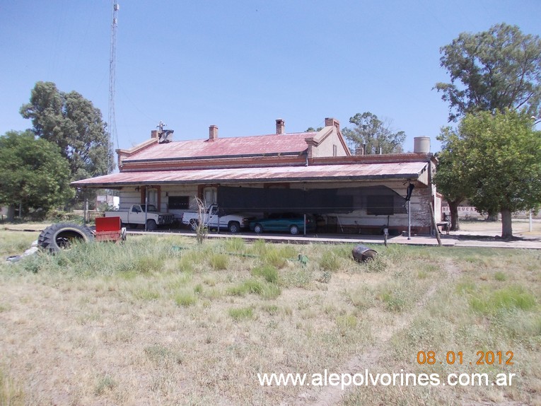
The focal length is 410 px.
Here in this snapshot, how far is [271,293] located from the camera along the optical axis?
26.5 ft

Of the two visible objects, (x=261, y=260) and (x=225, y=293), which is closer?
(x=225, y=293)

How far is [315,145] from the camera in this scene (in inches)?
1038

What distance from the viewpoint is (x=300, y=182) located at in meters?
24.4

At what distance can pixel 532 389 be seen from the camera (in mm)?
4103

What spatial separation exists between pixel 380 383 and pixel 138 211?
25463 mm

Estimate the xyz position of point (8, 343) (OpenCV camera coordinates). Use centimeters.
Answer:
(-345, 185, 536)

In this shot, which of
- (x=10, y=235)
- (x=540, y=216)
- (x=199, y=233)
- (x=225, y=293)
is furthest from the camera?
(x=540, y=216)

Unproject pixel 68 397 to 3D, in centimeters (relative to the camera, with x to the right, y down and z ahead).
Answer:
(-196, 189, 396)

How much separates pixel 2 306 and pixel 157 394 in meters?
4.51

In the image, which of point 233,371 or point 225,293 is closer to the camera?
point 233,371

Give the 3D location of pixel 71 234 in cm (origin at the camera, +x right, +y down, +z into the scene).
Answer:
(-648, 103, 1326)

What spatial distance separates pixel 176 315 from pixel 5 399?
3259mm

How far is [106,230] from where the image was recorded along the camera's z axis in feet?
47.7

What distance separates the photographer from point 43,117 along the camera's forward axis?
49.8 metres

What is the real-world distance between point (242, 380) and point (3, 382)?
2.33m

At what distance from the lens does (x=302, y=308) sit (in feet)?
23.8

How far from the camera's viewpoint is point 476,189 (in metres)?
20.3

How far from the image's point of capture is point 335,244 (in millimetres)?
15505

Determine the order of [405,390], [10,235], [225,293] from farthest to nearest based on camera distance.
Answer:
[10,235] > [225,293] > [405,390]

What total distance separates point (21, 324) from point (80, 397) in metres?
3.00

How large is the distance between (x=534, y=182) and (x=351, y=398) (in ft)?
62.1

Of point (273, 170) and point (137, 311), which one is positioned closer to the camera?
point (137, 311)
